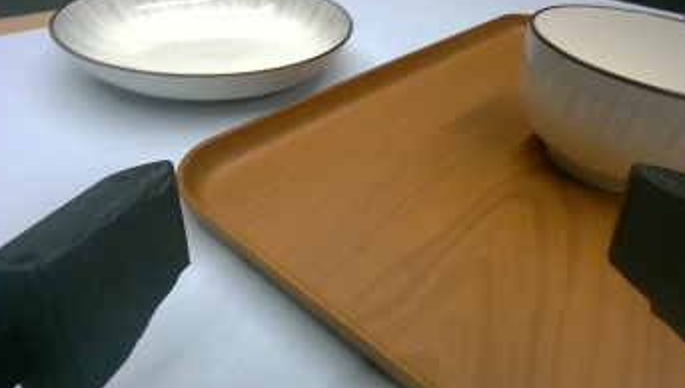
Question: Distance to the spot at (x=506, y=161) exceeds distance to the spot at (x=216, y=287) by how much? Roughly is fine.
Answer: 7 centimetres

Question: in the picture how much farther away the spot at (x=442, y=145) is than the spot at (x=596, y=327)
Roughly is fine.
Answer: 9 centimetres

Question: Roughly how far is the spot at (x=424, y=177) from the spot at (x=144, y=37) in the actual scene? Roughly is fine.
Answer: 23 centimetres

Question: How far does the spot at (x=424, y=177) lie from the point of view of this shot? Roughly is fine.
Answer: 21 centimetres

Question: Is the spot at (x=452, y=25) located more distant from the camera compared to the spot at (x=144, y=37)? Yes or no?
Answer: yes

